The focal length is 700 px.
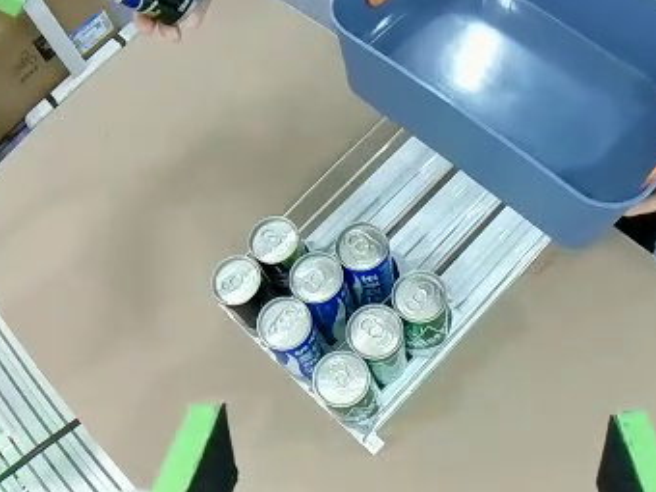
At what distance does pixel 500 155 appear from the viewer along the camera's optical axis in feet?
1.598

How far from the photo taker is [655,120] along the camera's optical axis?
1.770 ft

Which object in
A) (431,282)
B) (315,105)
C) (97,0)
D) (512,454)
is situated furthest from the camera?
(97,0)

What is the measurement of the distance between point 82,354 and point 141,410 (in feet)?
0.365

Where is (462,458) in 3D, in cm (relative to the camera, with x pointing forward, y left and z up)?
(69.8, -13.8, -22.4)

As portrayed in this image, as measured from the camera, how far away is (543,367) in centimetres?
72.1

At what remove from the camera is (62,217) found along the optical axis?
90.2cm

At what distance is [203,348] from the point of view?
2.612 ft

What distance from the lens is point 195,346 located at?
0.799 m

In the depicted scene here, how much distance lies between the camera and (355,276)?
65.7 cm

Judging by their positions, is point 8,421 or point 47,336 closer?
point 47,336

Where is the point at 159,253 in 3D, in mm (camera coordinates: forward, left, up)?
(855, 212, -10)

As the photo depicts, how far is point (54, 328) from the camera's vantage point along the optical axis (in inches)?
33.01

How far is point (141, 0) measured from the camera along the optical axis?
48.1 centimetres

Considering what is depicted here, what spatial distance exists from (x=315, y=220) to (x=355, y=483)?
1.025 feet

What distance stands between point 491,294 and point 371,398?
0.201 meters

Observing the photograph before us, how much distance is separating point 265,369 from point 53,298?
1.004 feet

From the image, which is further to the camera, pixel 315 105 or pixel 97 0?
pixel 97 0

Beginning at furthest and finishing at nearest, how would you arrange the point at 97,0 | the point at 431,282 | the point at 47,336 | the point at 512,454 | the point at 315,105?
the point at 97,0
the point at 315,105
the point at 47,336
the point at 512,454
the point at 431,282

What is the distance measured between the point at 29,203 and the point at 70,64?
128.0cm

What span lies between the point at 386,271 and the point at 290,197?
23.1 centimetres

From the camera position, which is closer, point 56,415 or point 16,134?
point 56,415

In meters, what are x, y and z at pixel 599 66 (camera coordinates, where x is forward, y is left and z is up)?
(0.569, -0.238, 0.160)
